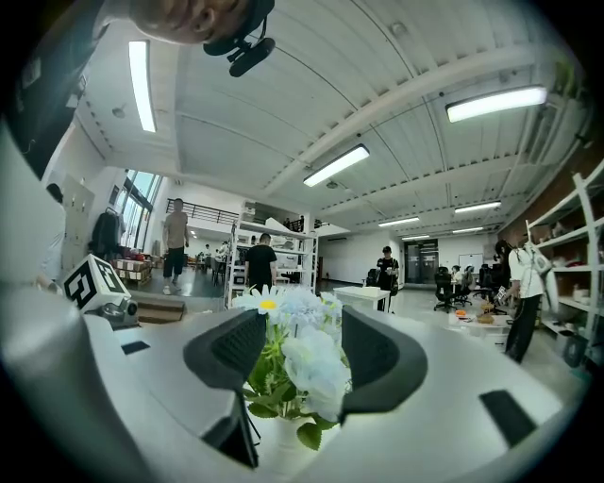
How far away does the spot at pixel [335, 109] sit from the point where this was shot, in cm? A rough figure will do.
132
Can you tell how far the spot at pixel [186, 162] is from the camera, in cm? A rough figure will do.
221
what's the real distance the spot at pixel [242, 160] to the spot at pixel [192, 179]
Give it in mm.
1227
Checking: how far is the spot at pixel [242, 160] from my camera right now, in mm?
2335
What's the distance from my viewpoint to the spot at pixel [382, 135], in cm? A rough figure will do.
156
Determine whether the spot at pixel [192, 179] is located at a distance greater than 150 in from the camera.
No
